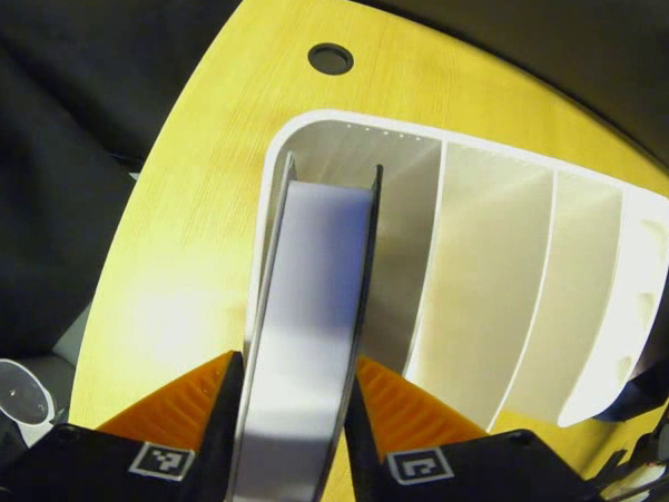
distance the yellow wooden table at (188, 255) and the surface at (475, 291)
25.1 centimeters
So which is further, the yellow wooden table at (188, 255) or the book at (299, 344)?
the yellow wooden table
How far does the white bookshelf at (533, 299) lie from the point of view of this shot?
20.2 centimeters
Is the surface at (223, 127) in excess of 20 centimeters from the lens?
yes
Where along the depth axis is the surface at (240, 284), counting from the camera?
31.4 centimeters
